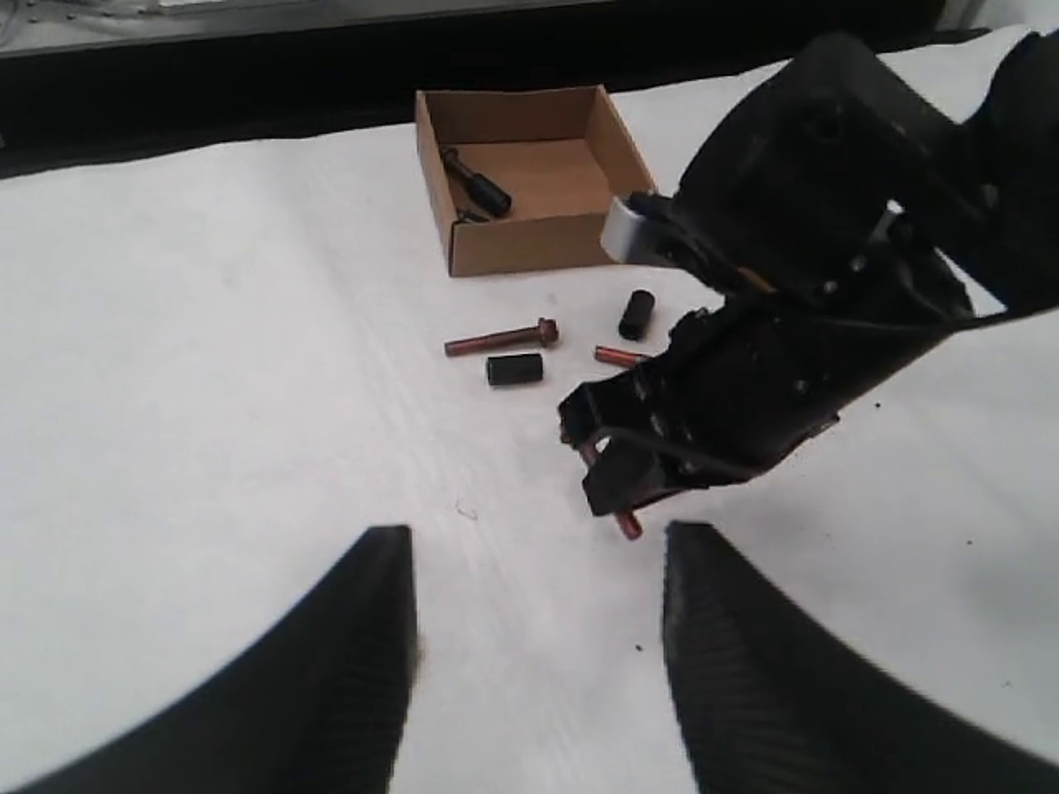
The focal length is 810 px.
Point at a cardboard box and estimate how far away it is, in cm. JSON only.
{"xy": [548, 248], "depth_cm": 55.7}
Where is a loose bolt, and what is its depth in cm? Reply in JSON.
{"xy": [498, 343], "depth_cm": 51.5}
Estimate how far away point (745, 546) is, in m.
0.451
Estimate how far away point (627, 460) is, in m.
0.353
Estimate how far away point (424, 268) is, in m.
0.560
